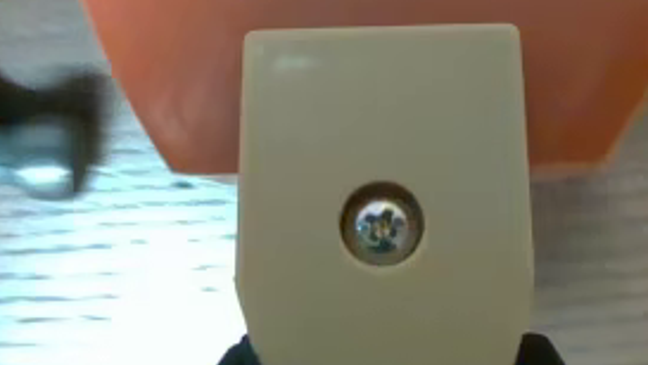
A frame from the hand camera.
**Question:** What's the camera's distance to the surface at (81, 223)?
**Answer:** 155 millimetres.

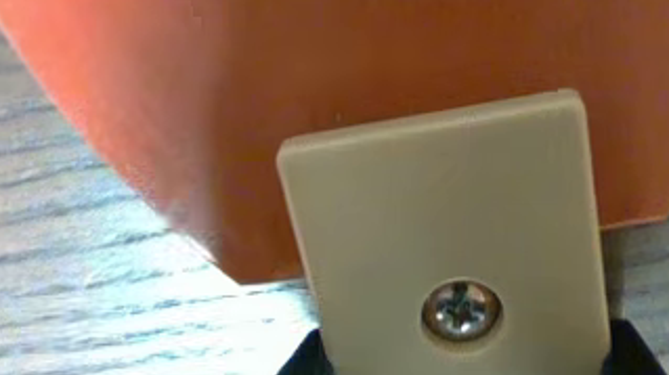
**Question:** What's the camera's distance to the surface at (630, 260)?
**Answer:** 92 millimetres.

